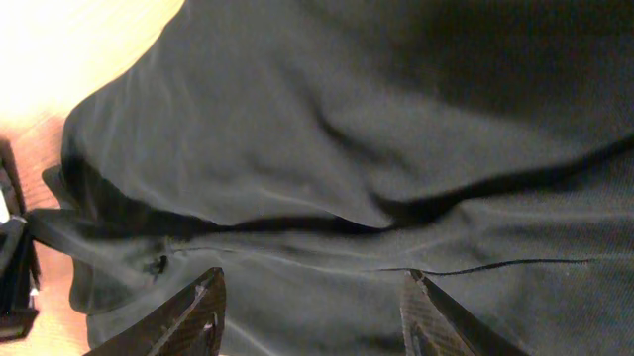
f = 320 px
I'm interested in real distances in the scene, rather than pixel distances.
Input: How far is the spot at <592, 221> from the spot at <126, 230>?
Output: 35.1 cm
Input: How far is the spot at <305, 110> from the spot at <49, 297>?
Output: 51.7 cm
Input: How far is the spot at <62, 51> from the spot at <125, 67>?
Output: 11.7 cm
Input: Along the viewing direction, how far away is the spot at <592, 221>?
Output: 14.8 cm
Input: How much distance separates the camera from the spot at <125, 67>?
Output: 30.6 cm
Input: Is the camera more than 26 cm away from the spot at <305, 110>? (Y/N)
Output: N
